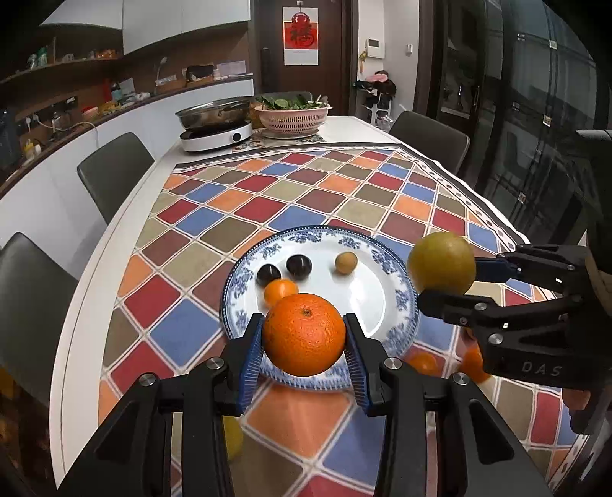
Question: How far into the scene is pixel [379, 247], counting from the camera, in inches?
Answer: About 12 inches

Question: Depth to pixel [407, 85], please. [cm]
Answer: About 141 centimeters

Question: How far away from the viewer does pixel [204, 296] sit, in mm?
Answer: About 260 millimeters

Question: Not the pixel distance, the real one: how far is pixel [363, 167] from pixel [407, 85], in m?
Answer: About 1.69 meters

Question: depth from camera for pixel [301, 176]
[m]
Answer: About 0.47 meters

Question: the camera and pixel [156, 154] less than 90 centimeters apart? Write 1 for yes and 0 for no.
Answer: 0

